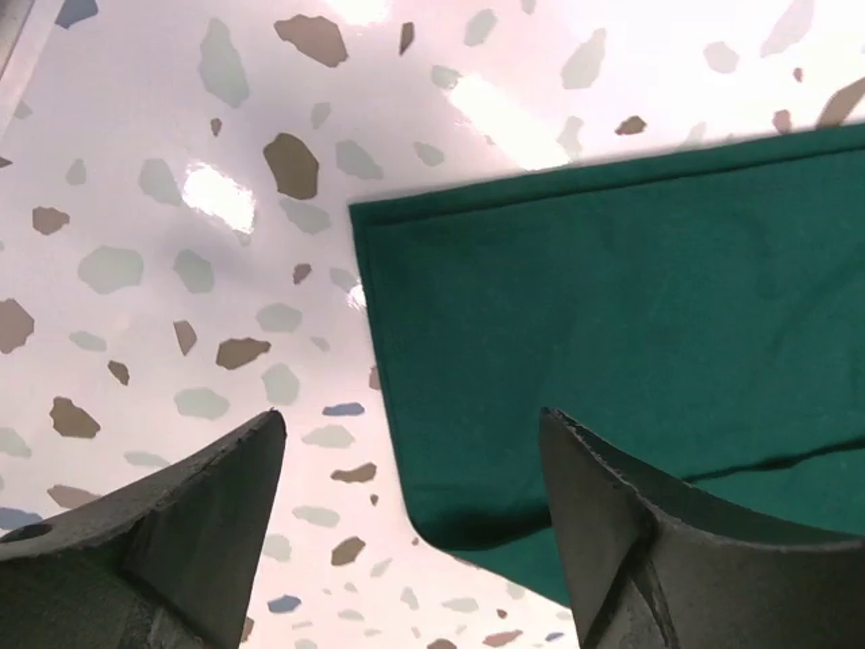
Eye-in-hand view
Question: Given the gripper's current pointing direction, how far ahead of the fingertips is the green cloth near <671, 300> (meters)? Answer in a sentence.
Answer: The forward offset of the green cloth near <671, 300> from the gripper's fingertips along the approach axis is 0.067 m.

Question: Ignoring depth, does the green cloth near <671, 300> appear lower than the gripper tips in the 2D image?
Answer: No.

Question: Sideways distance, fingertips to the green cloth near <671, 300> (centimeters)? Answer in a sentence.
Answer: With respect to the gripper tips, the lateral displacement of the green cloth near <671, 300> is 10.1 cm right.

